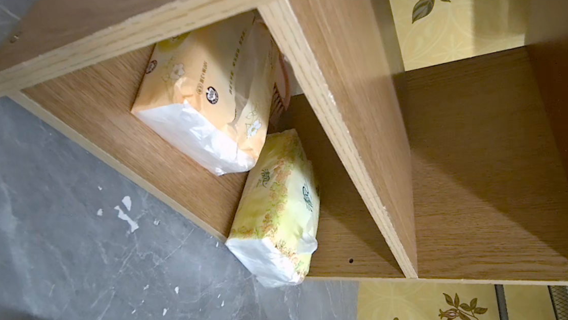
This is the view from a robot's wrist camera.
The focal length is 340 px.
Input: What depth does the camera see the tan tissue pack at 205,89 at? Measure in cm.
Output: Somewhere near 22.9 cm.
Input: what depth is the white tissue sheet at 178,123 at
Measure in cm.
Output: About 23.0 cm from the camera.
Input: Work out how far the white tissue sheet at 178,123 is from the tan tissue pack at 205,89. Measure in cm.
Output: Around 2.8 cm.
